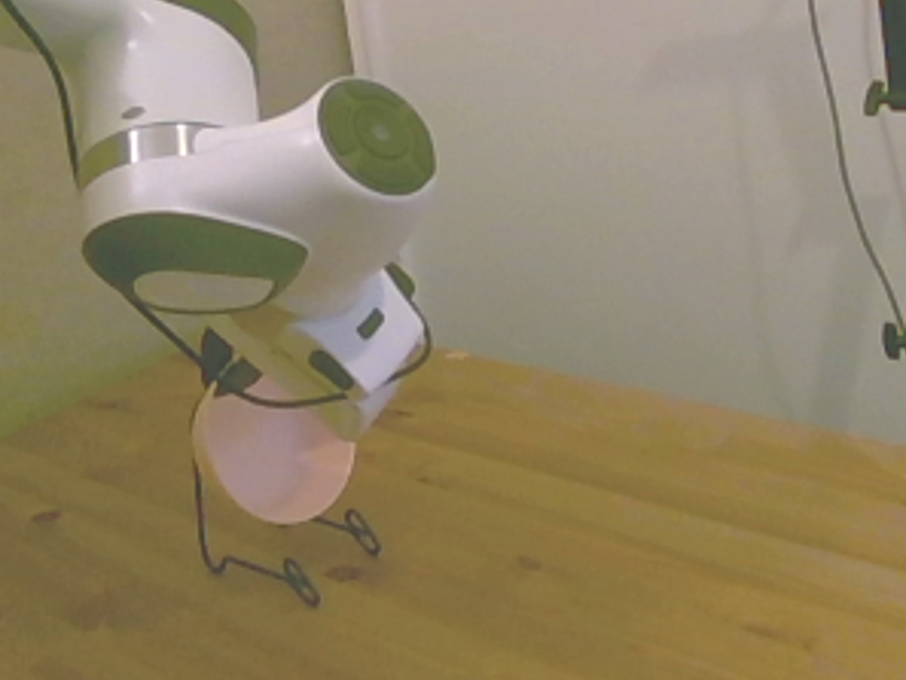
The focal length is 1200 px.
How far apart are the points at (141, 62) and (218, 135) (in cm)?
6.0
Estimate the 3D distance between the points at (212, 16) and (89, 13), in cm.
6.3
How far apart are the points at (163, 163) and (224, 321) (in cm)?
21.7
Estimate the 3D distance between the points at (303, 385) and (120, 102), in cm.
24.7
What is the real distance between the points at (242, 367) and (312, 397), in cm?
7.0
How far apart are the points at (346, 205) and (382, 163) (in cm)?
2.8
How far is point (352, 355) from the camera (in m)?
0.697
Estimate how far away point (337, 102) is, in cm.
59.1
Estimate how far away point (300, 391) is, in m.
0.768
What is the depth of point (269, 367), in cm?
77.2
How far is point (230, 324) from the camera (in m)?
0.767
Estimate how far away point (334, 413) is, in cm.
76.1
